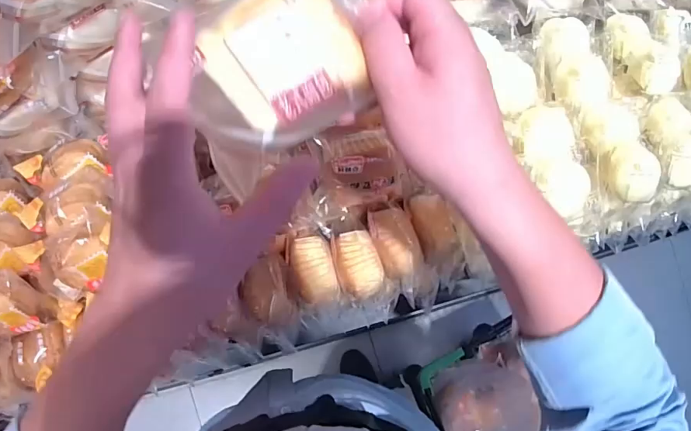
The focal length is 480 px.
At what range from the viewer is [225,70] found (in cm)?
23.3

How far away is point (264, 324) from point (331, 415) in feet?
0.348

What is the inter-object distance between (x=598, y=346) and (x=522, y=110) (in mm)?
274

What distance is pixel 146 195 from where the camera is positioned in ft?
0.706

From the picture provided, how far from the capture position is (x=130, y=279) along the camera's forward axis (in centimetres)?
22.8

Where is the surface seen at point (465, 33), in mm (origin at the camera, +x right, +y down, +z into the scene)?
(65, -100, 240)

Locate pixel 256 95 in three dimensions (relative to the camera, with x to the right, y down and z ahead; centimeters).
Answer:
(-4.4, -6.3, 23.8)

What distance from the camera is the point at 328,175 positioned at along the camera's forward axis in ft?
1.461

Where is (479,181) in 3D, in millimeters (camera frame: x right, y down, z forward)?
(69, -19, 242)

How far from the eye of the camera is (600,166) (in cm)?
44.1

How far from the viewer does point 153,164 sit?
212mm

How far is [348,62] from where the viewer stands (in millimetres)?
247

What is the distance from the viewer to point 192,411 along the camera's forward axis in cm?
137.5

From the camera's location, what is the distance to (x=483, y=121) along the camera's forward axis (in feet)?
0.783

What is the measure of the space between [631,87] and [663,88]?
47 mm
